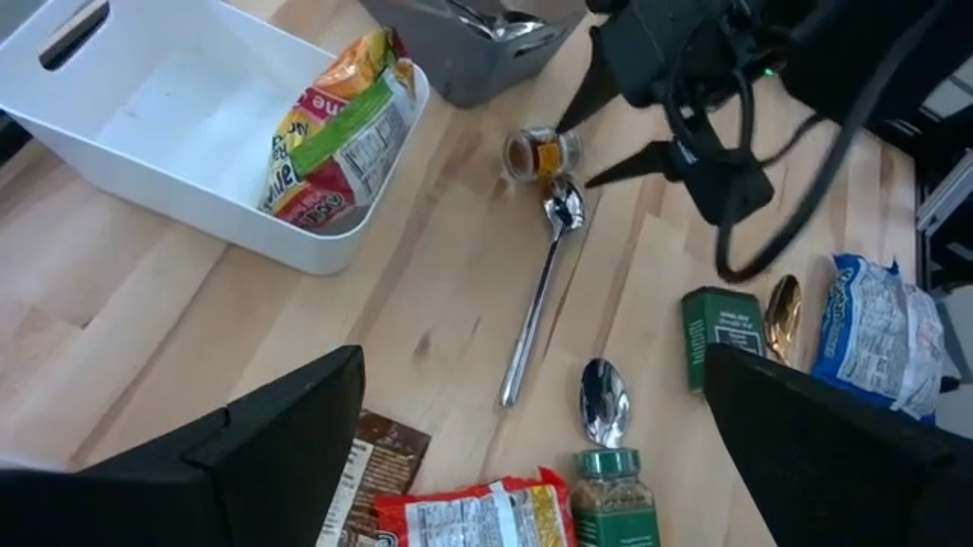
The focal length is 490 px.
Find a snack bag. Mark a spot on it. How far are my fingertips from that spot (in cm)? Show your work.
Where the fingertips would meet: at (536, 364), depth ≈ 11.0 cm
Snack bag: at (339, 137), depth ≈ 25.0 cm
Forward = object depth - fingertip depth = 25.0 - 11.0 = 14.0 cm
Right of the fingertips ≈ -8.7 cm
Down from the fingertips ≈ -9.1 cm
Total distance = √(forward² + right² + down²) = √(14.0² + (-8.7)² + (-9.1)²) = 18.8 cm
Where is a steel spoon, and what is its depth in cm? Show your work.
Pixel: (605, 411)
Edge pixels: (579, 403), (628, 403)
Span in pixels = 628 - 579 = 49 px
True span ≈ 3.6 cm
Distance from the camera = focal length · true span / span in pixels = 490 · 3.6 / 49 = 36.0 cm
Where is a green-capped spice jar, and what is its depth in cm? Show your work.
Pixel: (613, 502)
Edge pixels: (572, 497), (652, 497)
Span in pixels = 652 - 572 = 80 px
True span ≈ 5.0 cm
Distance from the camera = focal length · true span / span in pixels = 490 · 5.0 / 80 = 30.6 cm
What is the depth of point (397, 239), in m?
0.357
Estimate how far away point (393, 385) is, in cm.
32.2
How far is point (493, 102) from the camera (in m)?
0.428
